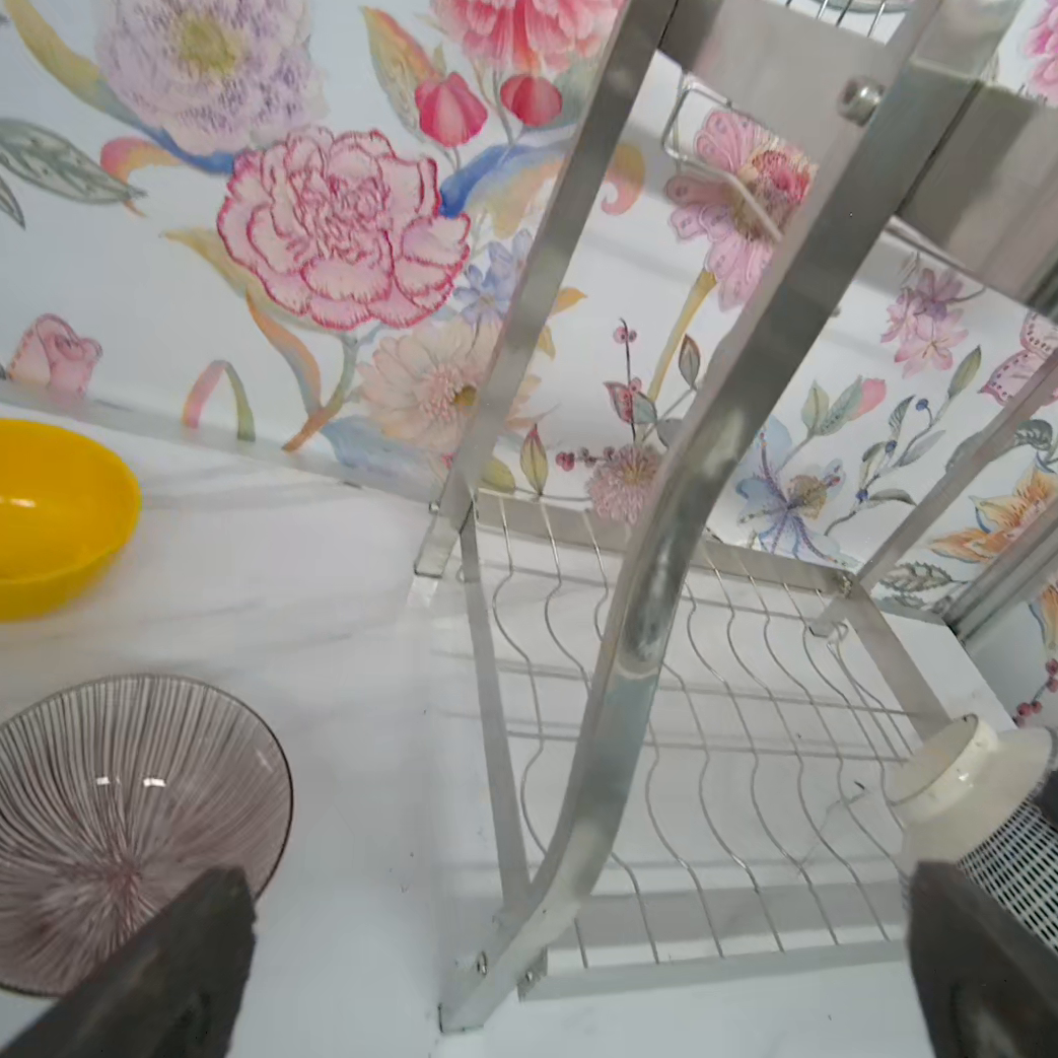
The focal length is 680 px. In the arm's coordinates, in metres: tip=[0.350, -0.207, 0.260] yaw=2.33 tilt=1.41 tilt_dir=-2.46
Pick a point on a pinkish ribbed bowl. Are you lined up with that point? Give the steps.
Pinkish ribbed bowl: at (83, 813)
Where the gripper would land if lowered straight down: below the image
Offset right in the image ≈ -0.118 m
Offset up in the image ≈ 0.117 m
Image right, in the arm's axes = (cos(yaw), sin(yaw)) = (cos(2.33), sin(2.33)) = (-0.688, 0.725)
Image up, in the arm's axes = (-sin(yaw), cos(yaw)) = (-0.725, -0.688)
Move = offset right × image right + offset up × image up = -0.118 × (-0.688, 0.725) + 0.117 × (-0.725, -0.688) = (-0.004, -0.166) m
Target = tip + move = (0.350, -0.207) + (-0.004, -0.166) = (0.346, -0.373) m
Distance to move = √((-0.004)² + (-0.166)²) = 0.166 m
Lined up (within 0.02 m)? 0.166 ≥ 0.02, so no
